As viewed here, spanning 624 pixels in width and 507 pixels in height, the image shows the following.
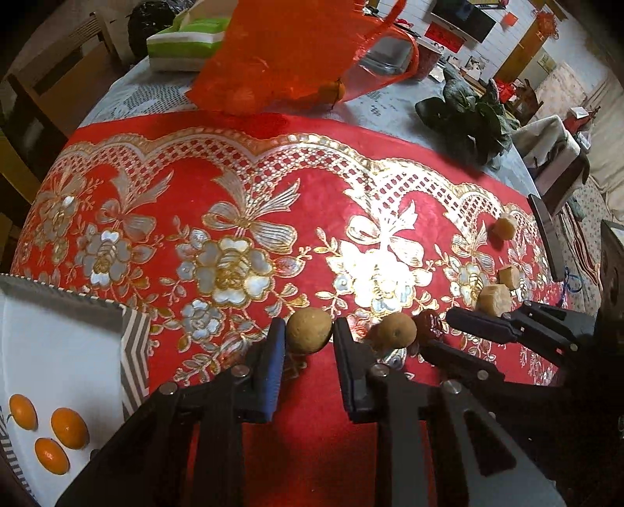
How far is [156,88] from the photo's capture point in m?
0.207

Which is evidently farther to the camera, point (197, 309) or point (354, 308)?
point (354, 308)

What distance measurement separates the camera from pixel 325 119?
0.221 meters

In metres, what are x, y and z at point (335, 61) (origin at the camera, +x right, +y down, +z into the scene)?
(0.019, -0.149, 0.130)

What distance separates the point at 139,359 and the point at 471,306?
256 mm

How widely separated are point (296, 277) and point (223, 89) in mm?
185

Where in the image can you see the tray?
(78, 351)

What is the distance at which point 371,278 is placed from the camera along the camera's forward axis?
168 millimetres

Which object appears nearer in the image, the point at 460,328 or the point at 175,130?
the point at 460,328

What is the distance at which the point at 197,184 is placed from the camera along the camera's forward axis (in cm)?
16.6

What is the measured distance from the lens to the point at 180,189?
0.162 metres

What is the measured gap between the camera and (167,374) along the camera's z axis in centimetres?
11.9

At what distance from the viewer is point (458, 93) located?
0.693 feet

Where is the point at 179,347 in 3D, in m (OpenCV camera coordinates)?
(-0.081, 0.053, 0.127)

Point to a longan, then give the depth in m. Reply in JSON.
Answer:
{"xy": [309, 330], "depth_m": 0.109}

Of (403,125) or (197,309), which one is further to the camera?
(403,125)

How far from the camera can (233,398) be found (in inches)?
2.55

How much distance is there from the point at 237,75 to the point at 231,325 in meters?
0.206

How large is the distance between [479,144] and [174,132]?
15.77 inches
